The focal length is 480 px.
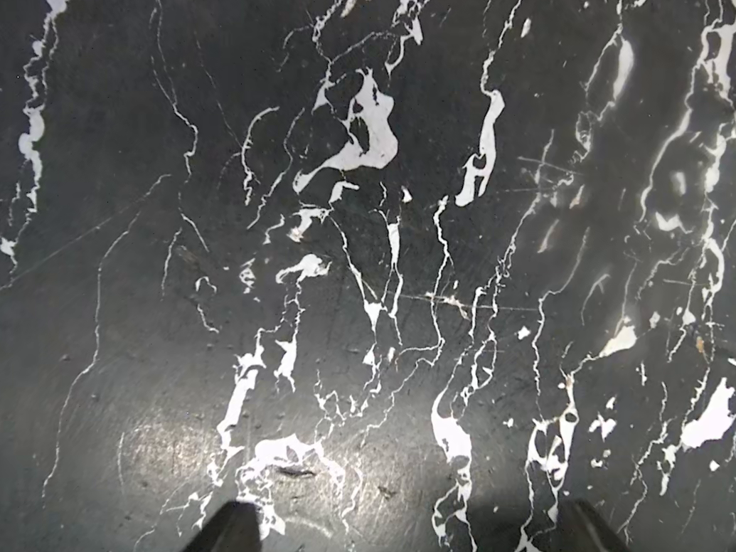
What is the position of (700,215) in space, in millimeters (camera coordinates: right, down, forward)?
(177, -30, 238)

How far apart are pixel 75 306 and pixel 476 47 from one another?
0.654 feet

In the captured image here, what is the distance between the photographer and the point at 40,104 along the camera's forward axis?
193 millimetres

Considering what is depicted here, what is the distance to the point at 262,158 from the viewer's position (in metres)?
0.21

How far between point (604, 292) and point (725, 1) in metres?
0.16

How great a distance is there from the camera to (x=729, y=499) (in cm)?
26.0

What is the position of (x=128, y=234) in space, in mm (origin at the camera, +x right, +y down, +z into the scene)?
(-96, -16, 203)

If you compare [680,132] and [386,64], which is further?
[680,132]

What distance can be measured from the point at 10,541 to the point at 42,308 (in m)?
0.09

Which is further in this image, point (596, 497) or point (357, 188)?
point (596, 497)

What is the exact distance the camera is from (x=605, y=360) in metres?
0.24

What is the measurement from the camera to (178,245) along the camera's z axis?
0.21m

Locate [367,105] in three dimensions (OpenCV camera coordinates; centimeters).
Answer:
(0.0, -7.1, 20.9)

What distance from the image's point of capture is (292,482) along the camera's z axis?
0.22 m

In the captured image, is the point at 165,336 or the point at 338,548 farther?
the point at 338,548

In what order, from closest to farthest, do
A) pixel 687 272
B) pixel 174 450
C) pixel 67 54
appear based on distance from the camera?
1. pixel 67 54
2. pixel 174 450
3. pixel 687 272

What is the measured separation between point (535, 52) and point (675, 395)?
18.6 centimetres

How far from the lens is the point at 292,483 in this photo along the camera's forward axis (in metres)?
0.22

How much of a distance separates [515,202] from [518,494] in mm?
139

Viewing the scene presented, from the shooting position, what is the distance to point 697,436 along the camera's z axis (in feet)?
0.83

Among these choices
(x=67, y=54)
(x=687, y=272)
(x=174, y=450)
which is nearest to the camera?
(x=67, y=54)

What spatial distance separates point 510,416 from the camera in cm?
23.5

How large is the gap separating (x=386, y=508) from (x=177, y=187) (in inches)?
6.51
